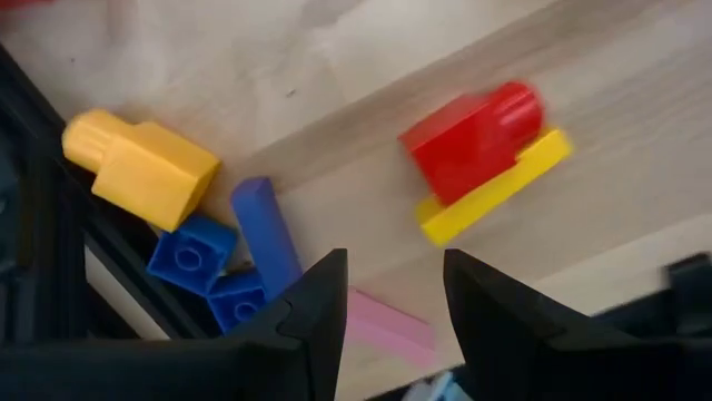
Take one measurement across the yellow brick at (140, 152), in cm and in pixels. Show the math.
Physical size ≈ 4.2 cm
Edges: (112, 203), (156, 123)
Size in the image = √((156 − 112)² + (203 − 123)²) = 91 px
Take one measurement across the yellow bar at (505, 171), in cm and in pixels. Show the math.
Physical size ≈ 7.5 cm
Edges: (423, 230), (561, 131)
Size in the image = √((561 − 423)² + (230 − 131)²) = 170 px
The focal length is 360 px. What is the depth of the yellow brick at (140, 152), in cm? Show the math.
Depth = focal length × physical size / size in the image = 360 × 4.2 / 91 = 16.6 cm
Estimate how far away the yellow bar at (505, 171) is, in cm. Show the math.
Depth = focal length × physical size / size in the image = 360 × 7.5 / 170 = 15.9 cm
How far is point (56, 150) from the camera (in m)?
0.160
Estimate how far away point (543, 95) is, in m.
0.175
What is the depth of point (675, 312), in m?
0.224
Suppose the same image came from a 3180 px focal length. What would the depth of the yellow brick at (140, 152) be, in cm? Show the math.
Depth = focal length × physical size / size in the image = 3180 × 4.2 / 91 = 146.8 cm
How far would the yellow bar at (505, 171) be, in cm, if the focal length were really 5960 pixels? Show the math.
Depth = focal length × physical size / size in the image = 5960 × 7.5 / 170 = 262.9 cm
